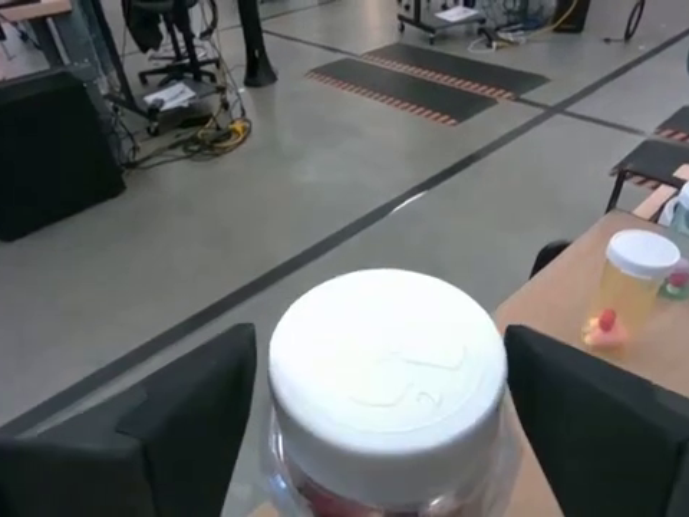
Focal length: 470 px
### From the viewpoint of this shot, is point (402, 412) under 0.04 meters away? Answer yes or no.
No.

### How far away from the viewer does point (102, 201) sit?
Maybe 2.24 meters.

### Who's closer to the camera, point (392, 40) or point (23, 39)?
Point (23, 39), I think.

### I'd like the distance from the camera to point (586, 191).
Point (586, 191) sits about 2.05 meters away.

